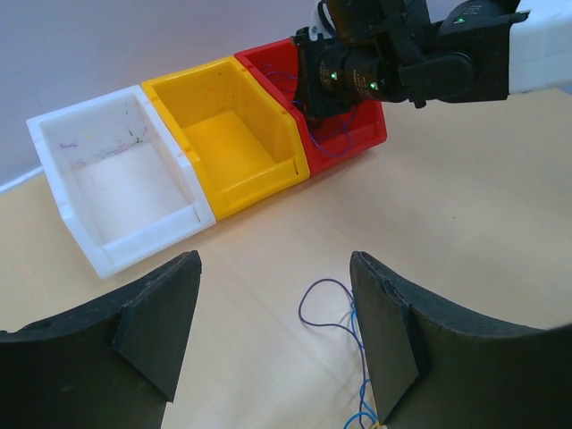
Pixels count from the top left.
Query: What is the distance between the yellow bin at pixel (239, 138) and the white bin at pixel (128, 192), measured point to point? In meters, please.
Result: around 0.153 m
Query: How wide does the hand have to open to take the white bin at pixel (128, 192)? In meters, please.
Result: around 0.119 m
Query: What depth does the camera see the yellow bin at pixel (239, 138) at? In meters, please.
Result: around 0.462 m
